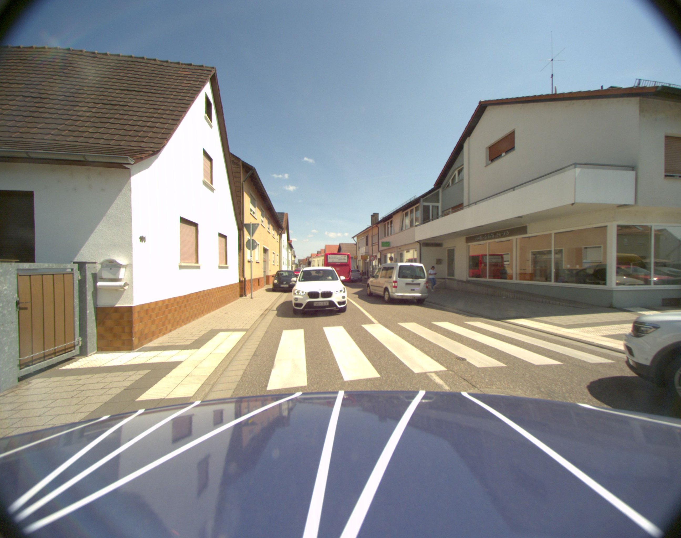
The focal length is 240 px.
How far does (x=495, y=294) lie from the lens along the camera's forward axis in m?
12.1

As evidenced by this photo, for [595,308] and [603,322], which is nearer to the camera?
[603,322]

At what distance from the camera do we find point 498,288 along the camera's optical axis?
13260mm

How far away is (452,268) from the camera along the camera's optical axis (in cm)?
1867

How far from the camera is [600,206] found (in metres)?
7.46

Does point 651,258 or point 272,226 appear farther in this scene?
point 272,226

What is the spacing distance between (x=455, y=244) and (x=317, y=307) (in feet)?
43.7

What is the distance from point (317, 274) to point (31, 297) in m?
6.77

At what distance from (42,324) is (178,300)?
255 centimetres

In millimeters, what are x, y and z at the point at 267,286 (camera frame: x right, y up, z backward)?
(-6818, -1342, -21844)

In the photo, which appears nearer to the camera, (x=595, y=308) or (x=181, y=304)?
(x=181, y=304)

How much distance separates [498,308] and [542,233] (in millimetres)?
4367

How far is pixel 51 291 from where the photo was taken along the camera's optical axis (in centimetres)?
365

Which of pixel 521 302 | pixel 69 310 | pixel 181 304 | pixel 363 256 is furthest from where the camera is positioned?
pixel 363 256

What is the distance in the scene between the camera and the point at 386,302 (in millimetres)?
11298

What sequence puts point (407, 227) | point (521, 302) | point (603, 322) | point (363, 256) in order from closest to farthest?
point (603, 322)
point (521, 302)
point (407, 227)
point (363, 256)

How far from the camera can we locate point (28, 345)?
333 centimetres

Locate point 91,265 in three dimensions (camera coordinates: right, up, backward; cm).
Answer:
(-446, 12, -426)

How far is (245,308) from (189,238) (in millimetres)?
3937

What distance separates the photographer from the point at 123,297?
433 cm

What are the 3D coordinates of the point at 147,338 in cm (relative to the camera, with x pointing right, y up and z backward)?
(-393, -134, -485)

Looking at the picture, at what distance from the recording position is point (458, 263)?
16654mm

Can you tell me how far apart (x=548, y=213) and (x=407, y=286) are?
18.3ft
